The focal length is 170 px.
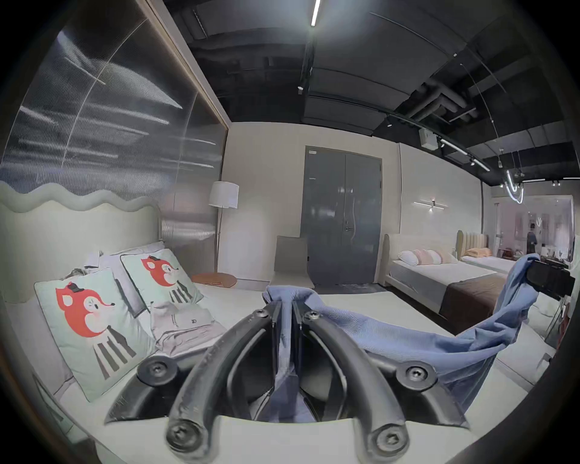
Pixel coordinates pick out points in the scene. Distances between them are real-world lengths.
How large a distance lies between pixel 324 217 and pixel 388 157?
176.6cm

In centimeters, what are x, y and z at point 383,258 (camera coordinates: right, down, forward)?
(166.5, 47.4, 278.3)

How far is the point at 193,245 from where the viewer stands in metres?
1.892

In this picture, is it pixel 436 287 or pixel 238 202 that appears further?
pixel 238 202

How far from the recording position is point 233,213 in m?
2.676

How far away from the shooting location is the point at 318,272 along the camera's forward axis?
9.223ft

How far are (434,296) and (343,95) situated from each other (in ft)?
9.188

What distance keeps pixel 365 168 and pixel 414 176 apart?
1149 millimetres

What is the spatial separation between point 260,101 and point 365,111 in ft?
6.154

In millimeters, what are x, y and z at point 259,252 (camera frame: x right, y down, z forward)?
(-492, 332, 2724)

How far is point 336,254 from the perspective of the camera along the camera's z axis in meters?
2.805

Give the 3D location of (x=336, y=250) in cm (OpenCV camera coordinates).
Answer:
(77.3, 31.0, 280.1)

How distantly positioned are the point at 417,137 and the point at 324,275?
3593 millimetres

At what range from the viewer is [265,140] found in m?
2.636

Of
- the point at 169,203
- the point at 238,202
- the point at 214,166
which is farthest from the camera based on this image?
the point at 238,202

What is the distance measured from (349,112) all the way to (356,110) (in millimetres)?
132

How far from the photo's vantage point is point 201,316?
72.5cm

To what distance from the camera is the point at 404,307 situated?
948mm

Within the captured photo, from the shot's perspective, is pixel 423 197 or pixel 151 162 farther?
pixel 423 197

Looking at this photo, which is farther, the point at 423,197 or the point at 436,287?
the point at 423,197

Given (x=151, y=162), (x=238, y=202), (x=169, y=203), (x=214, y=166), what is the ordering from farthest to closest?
(x=238, y=202), (x=214, y=166), (x=169, y=203), (x=151, y=162)

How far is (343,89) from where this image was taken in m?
1.647

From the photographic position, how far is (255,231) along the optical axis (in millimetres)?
2706
